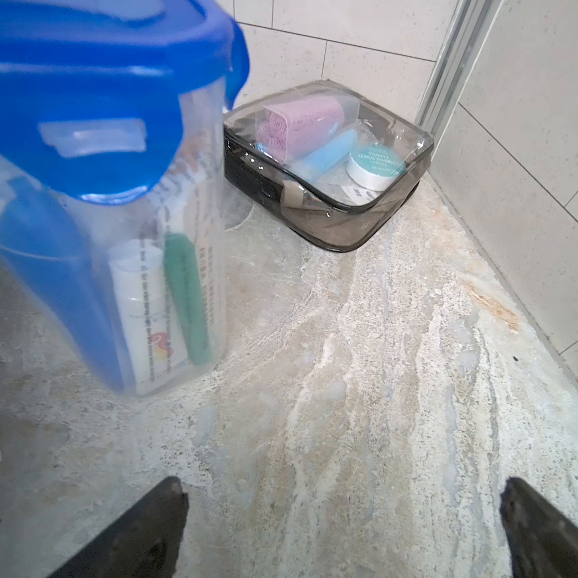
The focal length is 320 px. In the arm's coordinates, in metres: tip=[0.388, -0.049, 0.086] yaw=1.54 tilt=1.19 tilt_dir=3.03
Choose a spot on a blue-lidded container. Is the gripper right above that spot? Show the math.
Blue-lidded container: pixel (58, 105)
Where the gripper would land: (301, 538)
Offset right in the image: about -0.066 m
Offset up in the image: about 0.045 m
Image right, in the arm's axes = (cos(yaw), sin(yaw)) = (cos(1.54), sin(1.54)) = (0.031, 1.000)
Image up, in the arm's axes = (-sin(yaw), cos(yaw)) = (-1.000, 0.031)
Move = offset right * image right + offset up * image up = -0.066 * (0.031, 1.000) + 0.045 * (-1.000, 0.031) = (-0.047, -0.065) m
Goal = tip + move = (0.388, -0.049) + (-0.047, -0.065) = (0.341, -0.114) m
Length of the move = sqrt((-0.047)^2 + (-0.065)^2) = 0.080 m
Lined up (within 0.02 m)? 0.080 >= 0.02, so no
